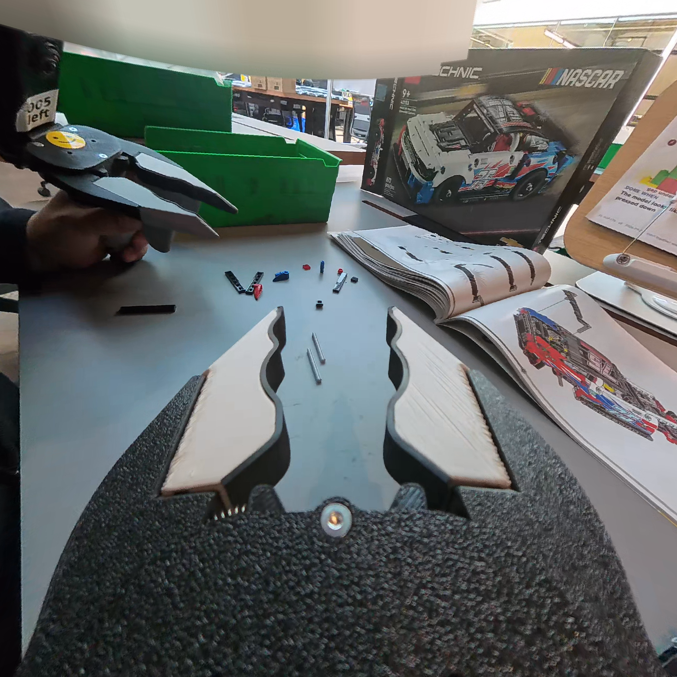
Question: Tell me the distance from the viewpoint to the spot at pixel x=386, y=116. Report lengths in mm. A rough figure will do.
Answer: 621

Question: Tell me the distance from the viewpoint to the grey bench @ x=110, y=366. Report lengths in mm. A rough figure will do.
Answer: 225

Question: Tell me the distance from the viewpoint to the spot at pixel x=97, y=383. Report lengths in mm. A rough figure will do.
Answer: 212

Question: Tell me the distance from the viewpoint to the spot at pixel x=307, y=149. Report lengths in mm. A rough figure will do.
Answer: 562

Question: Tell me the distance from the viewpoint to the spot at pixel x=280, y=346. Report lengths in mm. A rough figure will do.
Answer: 138

